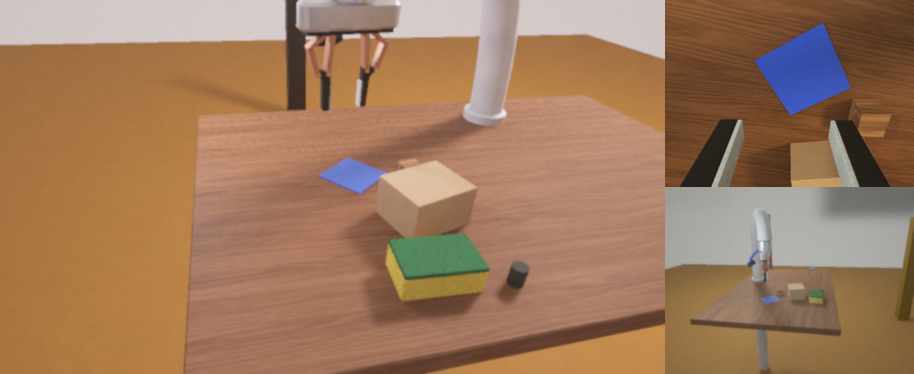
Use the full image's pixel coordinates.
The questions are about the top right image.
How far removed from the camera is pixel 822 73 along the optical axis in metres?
0.209

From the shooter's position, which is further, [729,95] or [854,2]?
[729,95]

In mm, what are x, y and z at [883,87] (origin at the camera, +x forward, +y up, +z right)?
(220, 7, 115)

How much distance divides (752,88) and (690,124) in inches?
4.14

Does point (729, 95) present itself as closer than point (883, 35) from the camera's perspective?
No

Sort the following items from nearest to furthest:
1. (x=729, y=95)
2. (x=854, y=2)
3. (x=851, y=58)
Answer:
(x=854, y=2), (x=851, y=58), (x=729, y=95)

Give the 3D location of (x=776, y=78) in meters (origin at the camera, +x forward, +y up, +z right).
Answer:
(0.212, 0.018, -0.015)

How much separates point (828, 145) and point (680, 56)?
0.216 metres

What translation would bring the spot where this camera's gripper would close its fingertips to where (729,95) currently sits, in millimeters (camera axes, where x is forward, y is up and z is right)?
(125, 17, -74)

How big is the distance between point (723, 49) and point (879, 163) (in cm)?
27.8

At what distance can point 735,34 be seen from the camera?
191 mm

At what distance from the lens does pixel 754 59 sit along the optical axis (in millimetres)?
203

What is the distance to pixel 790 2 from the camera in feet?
0.579

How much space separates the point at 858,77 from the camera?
0.700ft

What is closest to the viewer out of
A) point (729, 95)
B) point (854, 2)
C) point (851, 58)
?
point (854, 2)

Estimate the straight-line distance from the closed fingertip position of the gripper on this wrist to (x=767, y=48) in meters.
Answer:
0.122

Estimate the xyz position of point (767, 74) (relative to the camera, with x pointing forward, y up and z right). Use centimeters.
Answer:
(21.0, 2.2, -2.5)

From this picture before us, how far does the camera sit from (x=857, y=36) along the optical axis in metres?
0.192

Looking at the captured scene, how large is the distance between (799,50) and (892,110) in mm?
146

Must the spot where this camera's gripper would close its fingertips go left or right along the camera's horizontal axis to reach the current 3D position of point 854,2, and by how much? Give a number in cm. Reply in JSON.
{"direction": "right", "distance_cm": 6.6}

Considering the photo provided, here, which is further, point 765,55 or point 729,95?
point 729,95

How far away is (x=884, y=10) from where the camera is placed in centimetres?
18.0

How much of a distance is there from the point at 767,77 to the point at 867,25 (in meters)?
0.121

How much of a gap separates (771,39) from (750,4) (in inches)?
1.54

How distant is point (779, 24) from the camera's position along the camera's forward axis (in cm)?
18.6

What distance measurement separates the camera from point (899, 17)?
0.183 m
